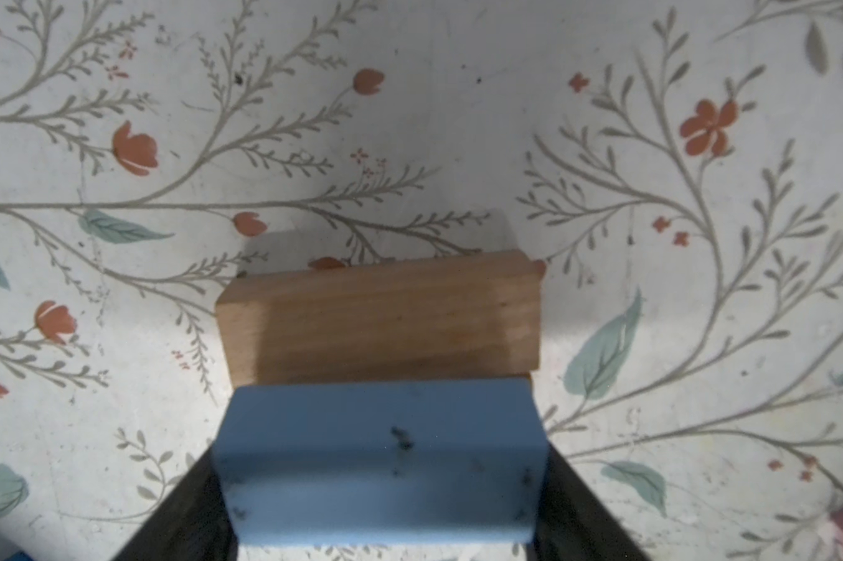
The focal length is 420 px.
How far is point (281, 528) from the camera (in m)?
0.082
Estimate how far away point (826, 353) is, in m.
0.113
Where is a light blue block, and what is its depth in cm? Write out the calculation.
Position in the image: (404, 463)
Edge pixels: (214, 465), (547, 459)
Span in pixels = sqrt((547 - 214)^2 + (465 - 459)^2) = 333 px
Actual span ≈ 6.3 cm
Depth = focal length * actual span / span in pixels = 420 * 6.3 / 333 = 7.9 cm
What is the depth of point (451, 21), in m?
0.092
